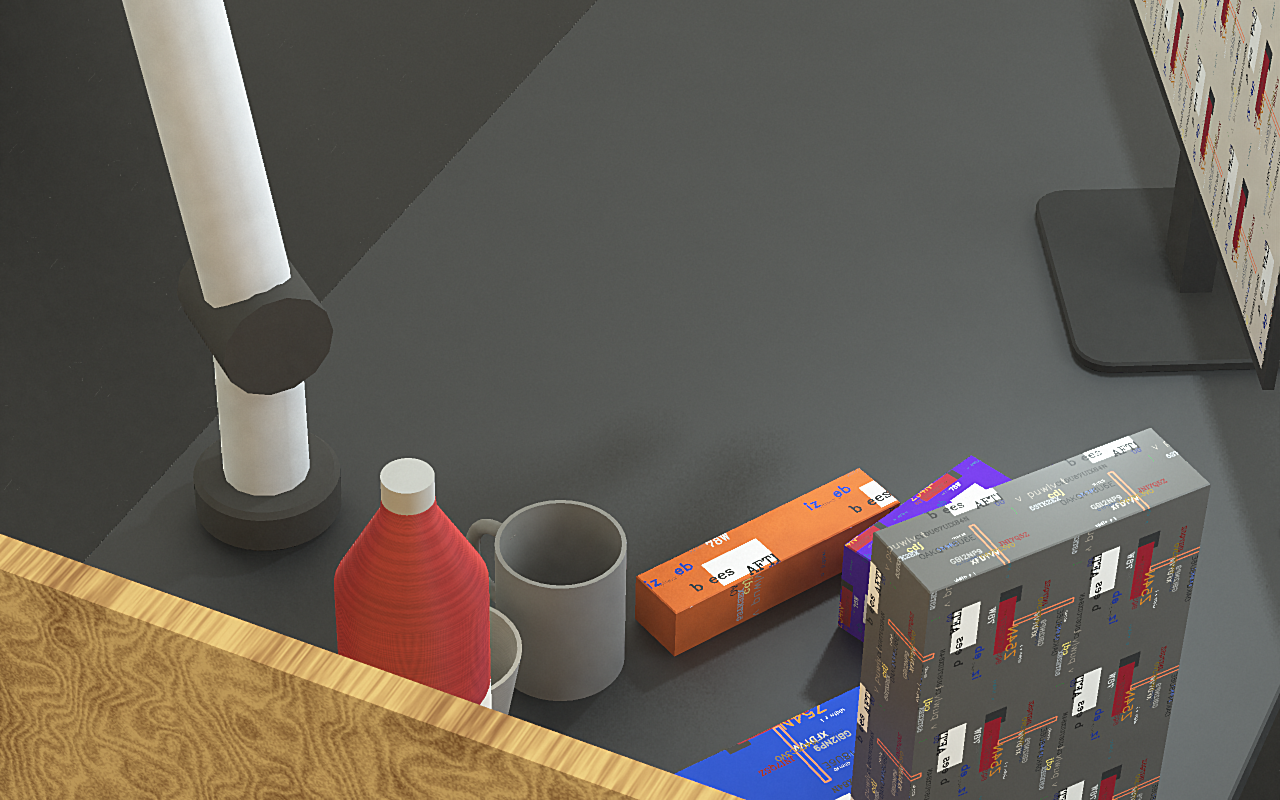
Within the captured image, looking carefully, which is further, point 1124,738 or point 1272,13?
point 1272,13

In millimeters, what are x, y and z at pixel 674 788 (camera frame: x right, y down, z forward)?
(15, 165, 1341)

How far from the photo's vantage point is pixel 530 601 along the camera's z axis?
78.60 inches

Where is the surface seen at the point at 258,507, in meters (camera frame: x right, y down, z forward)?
(-0.258, 0.073, 2.135)

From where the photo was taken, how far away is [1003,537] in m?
1.743

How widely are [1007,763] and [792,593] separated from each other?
1.035ft

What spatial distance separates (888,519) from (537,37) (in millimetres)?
2068

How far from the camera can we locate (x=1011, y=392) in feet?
7.543

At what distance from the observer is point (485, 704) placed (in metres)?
1.834

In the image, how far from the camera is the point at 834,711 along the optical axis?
200.0cm

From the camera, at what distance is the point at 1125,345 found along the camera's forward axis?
232.8 centimetres

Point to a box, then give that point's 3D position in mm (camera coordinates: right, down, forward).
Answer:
(757, 563), at (78, 108, 2093)

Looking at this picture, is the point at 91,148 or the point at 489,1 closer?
the point at 91,148

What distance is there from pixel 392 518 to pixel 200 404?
69.37 inches

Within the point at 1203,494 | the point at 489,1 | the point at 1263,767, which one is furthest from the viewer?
the point at 489,1

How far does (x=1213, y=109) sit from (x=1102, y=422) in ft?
0.781

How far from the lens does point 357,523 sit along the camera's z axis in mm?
2177

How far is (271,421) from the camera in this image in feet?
6.904
